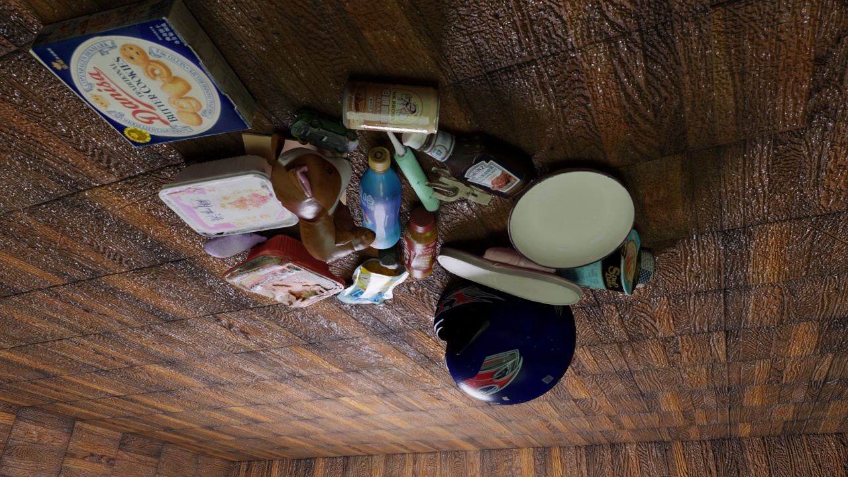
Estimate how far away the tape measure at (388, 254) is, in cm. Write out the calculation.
Edges: (395, 243), (395, 268)
Physical size across the view ~ 4.5 cm
Size in the image = 268 - 243 = 25 px
Focal length ~ 610 px
Depth = focal length * physical size / size in the image = 610 * 4.5 / 25 = 109.8 cm
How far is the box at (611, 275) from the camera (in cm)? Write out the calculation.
Edges: (586, 287), (647, 250)
Physical size across the view ~ 13.0 cm
Size in the image = sqrt((647 - 586)**2 + (287 - 250)**2) = 71 px
Depth = focal length * physical size / size in the image = 610 * 13.0 / 71 = 111.7 cm
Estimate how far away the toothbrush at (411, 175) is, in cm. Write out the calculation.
Edges: (388, 131), (437, 210)
Physical size across the view ~ 13.5 cm
Size in the image = sqrt((437 - 388)**2 + (210 - 131)**2) = 93 px
Depth = focal length * physical size / size in the image = 610 * 13.5 / 93 = 88.5 cm
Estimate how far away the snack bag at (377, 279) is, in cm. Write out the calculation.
Edges: (337, 297), (407, 272)
Physical size across the view ~ 15.2 cm
Size in the image = sqrt((407 - 337)**2 + (297 - 272)**2) = 74 px
Depth = focal length * physical size / size in the image = 610 * 15.2 / 74 = 125.3 cm
